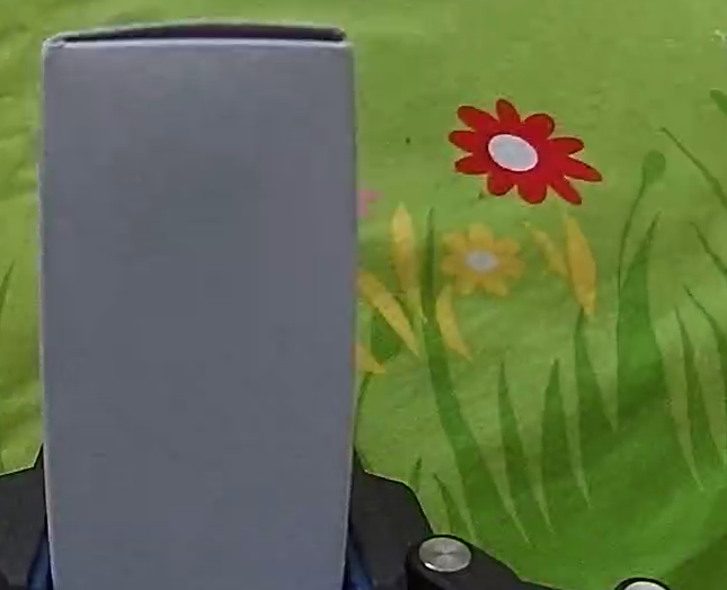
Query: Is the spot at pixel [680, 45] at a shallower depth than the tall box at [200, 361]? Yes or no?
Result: No
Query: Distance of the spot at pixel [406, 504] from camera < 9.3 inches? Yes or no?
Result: Yes
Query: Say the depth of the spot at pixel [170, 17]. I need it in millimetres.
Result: About 165 millimetres
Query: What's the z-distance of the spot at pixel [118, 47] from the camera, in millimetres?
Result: About 69 millimetres
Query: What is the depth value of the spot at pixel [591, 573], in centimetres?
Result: About 13.3 centimetres
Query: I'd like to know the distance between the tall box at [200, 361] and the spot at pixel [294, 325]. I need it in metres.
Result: About 0.011 metres
